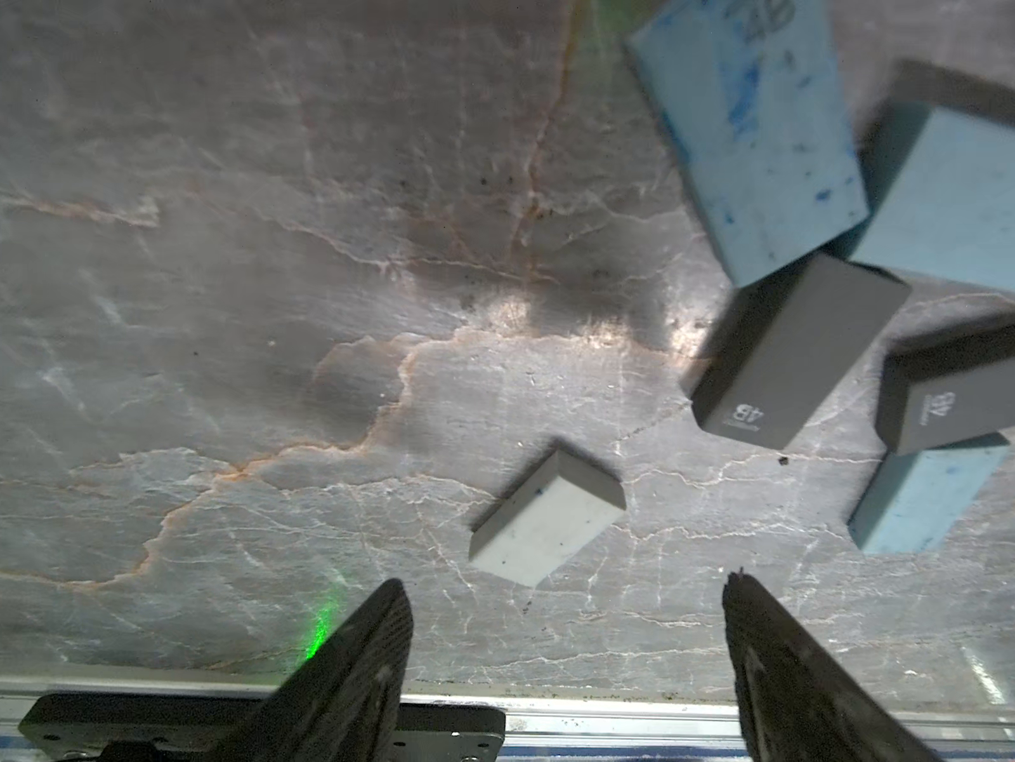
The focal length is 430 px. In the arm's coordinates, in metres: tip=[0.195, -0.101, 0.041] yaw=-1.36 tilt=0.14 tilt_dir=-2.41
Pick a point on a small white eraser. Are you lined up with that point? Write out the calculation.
Small white eraser: at (564, 506)
Spot straight below the gripper: (562, 508)
Offset right in the image ≈ 0.000 m
Offset up in the image ≈ 0.001 m
Image right, in the arm's axes = (cos(yaw), sin(yaw)) = (cos(-1.36), sin(-1.36)) = (0.209, -0.978)
Image up, in the arm's axes = (-sin(yaw), cos(yaw)) = (0.978, 0.209)
Move = offset right × image right + offset up × image up = 0.000 × (0.209, -0.978) + 0.001 × (0.978, 0.209) = (0.001, 0.000) m
New position = tip + move = (0.195, -0.101) + (0.001, 0.000) = (0.196, -0.101) m
Length of the move = √(0.001² + 0.000²) = 0.001 m
Lined up (within 0.02 m)? 0.001 < 0.02, so yes
